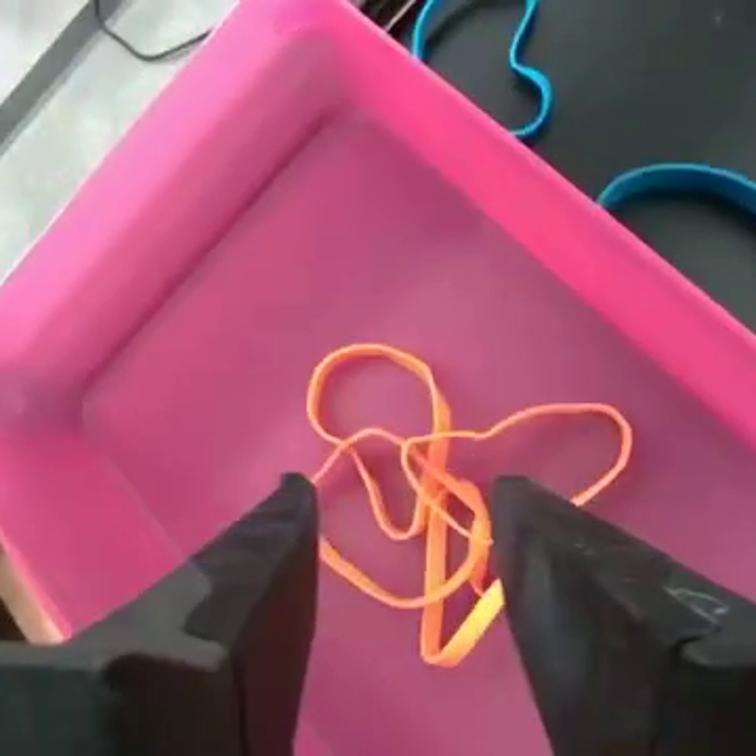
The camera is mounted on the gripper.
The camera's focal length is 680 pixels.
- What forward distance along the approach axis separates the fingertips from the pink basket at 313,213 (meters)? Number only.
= 0.164
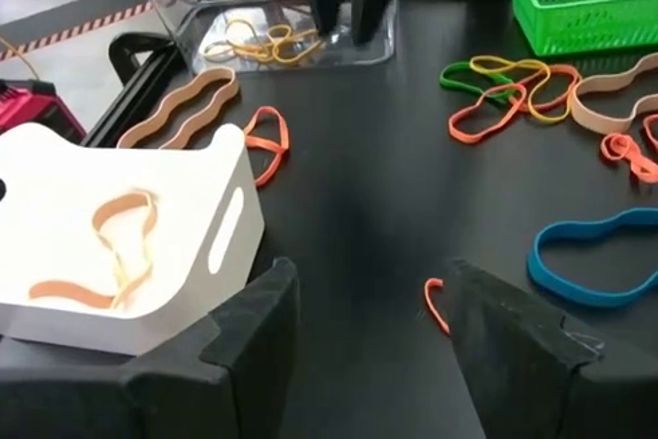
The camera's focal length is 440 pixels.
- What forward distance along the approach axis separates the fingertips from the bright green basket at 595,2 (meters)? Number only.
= 0.305
